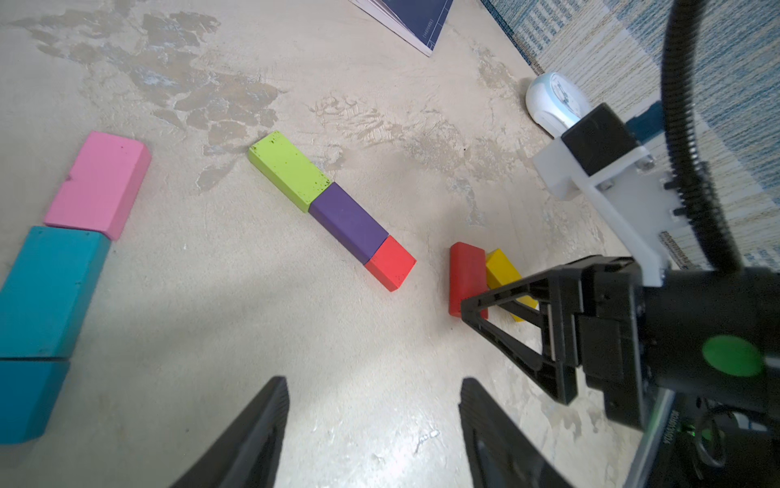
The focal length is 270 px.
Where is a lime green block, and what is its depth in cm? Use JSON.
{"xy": [289, 175], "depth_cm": 21.4}
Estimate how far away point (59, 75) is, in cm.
18.7
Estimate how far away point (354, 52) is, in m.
0.324
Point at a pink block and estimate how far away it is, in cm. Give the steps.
Pixel: (99, 184)
Opposite edges: (81, 228), (120, 136)
Size in pixels = √((120 - 81)² + (228 - 136)²) = 100 px
Physical size ≈ 6.1 cm
Distance = focal length · physical size / size in pixels = 270 · 6.1 / 100 = 16.5 cm
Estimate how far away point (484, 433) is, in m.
0.075
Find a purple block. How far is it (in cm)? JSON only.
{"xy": [349, 221], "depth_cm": 21.7}
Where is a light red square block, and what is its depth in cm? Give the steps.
Pixel: (390, 263)
Opposite edges: (377, 279), (405, 249)
Size in pixels = √((405 - 377)² + (279 - 249)²) = 41 px
Physical size ≈ 3.2 cm
Distance = focal length · physical size / size in pixels = 270 · 3.2 / 41 = 21.1 cm
